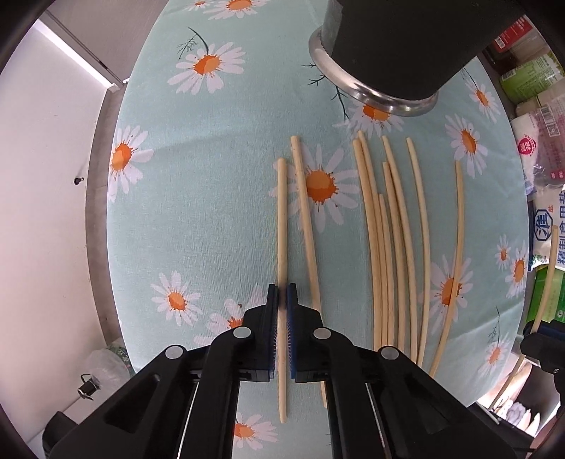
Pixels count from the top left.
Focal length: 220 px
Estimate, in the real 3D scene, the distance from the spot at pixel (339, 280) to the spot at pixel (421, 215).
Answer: roughly 0.074 metres
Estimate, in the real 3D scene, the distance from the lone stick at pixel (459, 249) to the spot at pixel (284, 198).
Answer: roughly 0.142 metres
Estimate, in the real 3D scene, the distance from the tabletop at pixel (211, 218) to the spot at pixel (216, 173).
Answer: roughly 0.028 metres
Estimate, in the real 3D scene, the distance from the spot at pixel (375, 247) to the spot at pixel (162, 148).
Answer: roughly 0.157 metres
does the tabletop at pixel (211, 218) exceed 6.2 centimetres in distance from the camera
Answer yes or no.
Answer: yes
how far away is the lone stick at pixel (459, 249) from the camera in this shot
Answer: roughly 0.131 metres
